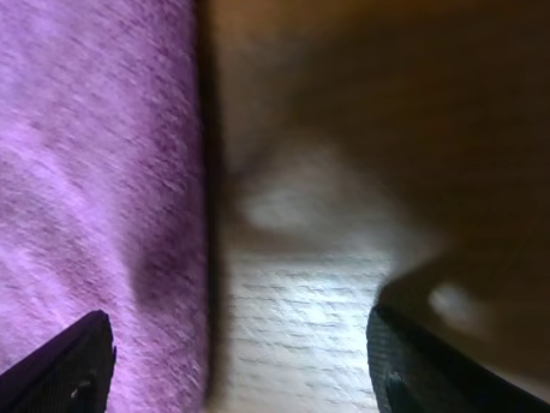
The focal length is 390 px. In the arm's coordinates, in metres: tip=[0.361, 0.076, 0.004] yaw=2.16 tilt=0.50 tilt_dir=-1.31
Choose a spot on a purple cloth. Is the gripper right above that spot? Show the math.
Purple cloth: pixel (27, 125)
Going straight down, the gripper lands at: (261, 303)
Error right in the image ≈ -0.084 m
Error up in the image ≈ 0.047 m
Image right, in the arm's axes = (cos(yaw), sin(yaw)) = (cos(2.16), sin(2.16)) = (-0.556, 0.831)
Image up, in the arm's axes = (-sin(yaw), cos(yaw)) = (-0.831, -0.556)
Move = error right × image right + error up × image up = -0.084 × (-0.556, 0.831) + 0.047 × (-0.831, -0.556) = (0.008, -0.096) m
New position = tip + move = (0.361, 0.076) + (0.008, -0.096) = (0.369, -0.020) m
Distance to move = √(0.008² + (-0.096)²) = 0.096 m
Lined up (within 0.02 m)? 0.096 ≥ 0.02, so no
